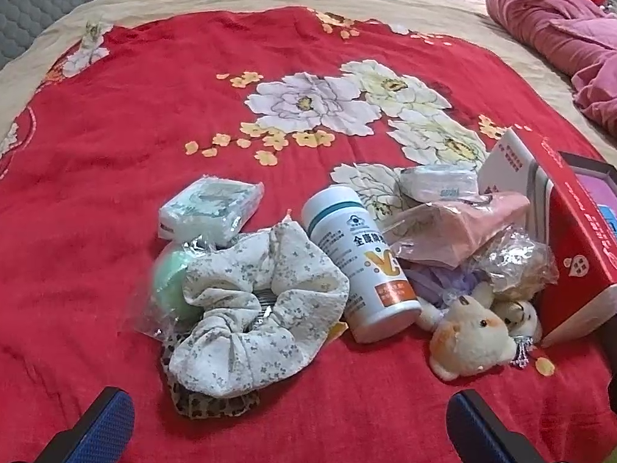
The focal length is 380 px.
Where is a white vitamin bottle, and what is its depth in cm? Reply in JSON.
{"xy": [364, 265], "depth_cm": 23.8}
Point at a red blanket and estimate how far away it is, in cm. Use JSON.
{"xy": [105, 182], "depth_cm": 30.8}
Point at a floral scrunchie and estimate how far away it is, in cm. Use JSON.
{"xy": [252, 310], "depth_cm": 20.2}
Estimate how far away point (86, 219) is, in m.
0.279
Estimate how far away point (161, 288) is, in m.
0.206
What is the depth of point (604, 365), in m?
0.245
